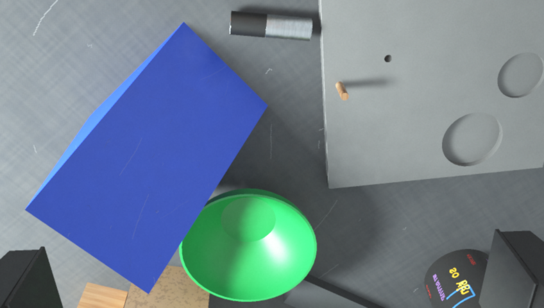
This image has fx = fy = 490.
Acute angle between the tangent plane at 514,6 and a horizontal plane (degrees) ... 0
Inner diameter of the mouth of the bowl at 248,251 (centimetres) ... 9.4
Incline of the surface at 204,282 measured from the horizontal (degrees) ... 77
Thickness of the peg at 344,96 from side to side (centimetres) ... 0.5
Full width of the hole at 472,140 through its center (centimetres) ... 4.3
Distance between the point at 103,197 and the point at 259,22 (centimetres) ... 13.6
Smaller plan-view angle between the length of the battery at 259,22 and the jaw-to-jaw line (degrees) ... 7
